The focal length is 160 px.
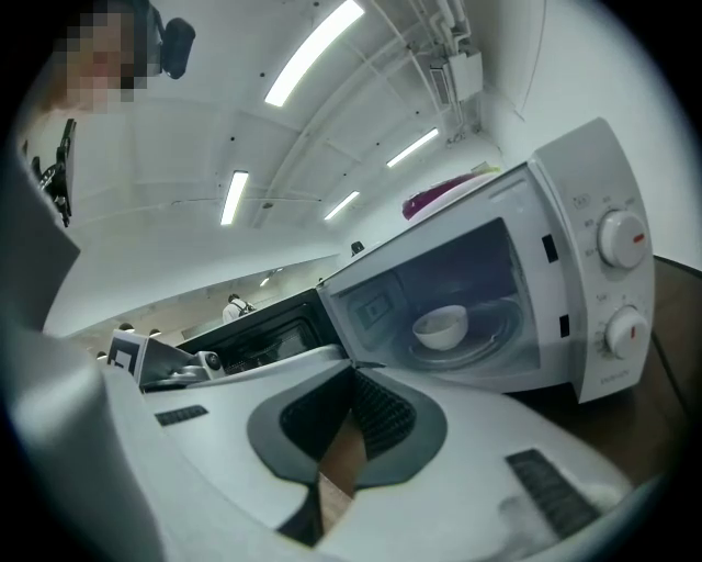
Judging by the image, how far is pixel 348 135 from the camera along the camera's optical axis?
247.9 centimetres

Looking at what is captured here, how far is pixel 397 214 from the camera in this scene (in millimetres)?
4096

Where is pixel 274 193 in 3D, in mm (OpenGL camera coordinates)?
(-1728, 1893, -3203)

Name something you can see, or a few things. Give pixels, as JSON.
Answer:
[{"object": "bowl", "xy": [441, 326]}]

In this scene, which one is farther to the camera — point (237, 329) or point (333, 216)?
point (333, 216)

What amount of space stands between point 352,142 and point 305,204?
1.940 metres

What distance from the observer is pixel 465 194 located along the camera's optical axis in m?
0.125

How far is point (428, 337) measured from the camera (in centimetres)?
23.8

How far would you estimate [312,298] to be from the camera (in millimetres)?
298

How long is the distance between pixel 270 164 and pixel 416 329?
3.600 meters

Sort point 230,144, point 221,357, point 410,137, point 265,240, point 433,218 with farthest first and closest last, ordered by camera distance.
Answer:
point 265,240
point 410,137
point 230,144
point 221,357
point 433,218

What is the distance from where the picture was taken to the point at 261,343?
0.238 meters

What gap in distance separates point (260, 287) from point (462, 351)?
4890 mm

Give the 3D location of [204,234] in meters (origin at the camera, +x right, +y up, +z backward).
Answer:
(-3.295, 1.005, -2.868)

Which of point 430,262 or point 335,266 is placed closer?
point 430,262

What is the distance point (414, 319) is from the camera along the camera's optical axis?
458 mm

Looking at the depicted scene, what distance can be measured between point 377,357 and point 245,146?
335.7cm

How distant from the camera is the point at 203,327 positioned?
3.156 metres
